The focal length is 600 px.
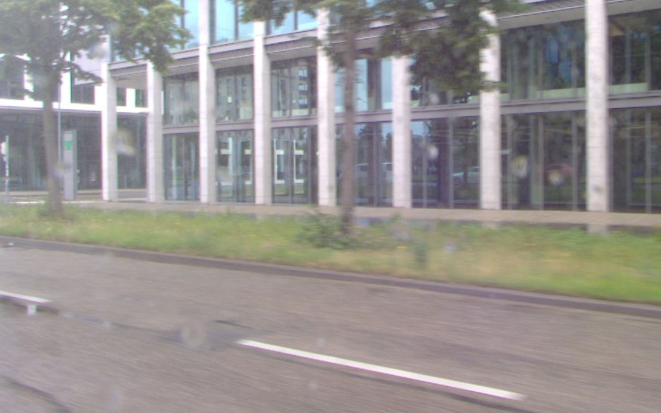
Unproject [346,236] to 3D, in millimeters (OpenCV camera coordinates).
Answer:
(312, 508, 10729)

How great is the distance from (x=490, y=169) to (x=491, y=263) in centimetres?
1249

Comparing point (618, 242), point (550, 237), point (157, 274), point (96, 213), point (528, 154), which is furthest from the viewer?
point (528, 154)

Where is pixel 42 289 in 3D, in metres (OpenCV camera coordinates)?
(-3.71, 1.02, 8.38)

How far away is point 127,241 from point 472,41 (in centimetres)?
767

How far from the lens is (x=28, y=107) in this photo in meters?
51.2

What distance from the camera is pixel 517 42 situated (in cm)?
2325

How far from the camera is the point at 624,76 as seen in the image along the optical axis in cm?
2069

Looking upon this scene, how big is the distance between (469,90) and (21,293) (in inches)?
332

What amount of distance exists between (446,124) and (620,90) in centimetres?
736

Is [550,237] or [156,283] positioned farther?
[550,237]

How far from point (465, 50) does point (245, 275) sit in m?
5.70

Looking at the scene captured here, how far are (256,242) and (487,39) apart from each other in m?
5.56

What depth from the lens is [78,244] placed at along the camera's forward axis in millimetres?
12937

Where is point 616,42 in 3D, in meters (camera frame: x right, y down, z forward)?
(10.58, -5.82, 20.76)

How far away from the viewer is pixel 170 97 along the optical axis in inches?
1490

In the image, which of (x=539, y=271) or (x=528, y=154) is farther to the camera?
(x=528, y=154)

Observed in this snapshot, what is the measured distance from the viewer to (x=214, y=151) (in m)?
30.1

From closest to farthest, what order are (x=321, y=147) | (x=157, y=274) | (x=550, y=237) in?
(x=157, y=274)
(x=550, y=237)
(x=321, y=147)

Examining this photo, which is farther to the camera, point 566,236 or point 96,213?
point 96,213

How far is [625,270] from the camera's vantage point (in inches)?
303

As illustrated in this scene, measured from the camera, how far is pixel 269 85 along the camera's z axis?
1084 inches

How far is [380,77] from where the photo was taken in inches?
1100
